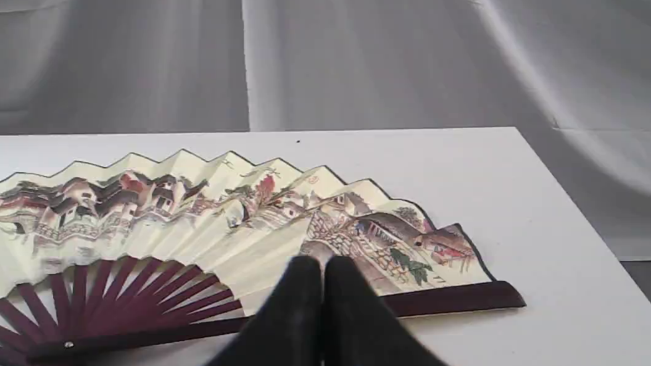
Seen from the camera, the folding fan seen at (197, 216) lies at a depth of 51.1 centimeters.
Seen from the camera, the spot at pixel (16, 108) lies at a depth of 148.9 centimeters.
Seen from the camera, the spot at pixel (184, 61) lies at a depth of 141.3 centimeters.
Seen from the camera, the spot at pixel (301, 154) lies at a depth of 63.5 centimeters.
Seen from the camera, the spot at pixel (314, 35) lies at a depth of 138.2 centimeters.
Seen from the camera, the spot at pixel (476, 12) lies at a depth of 136.3 centimeters.
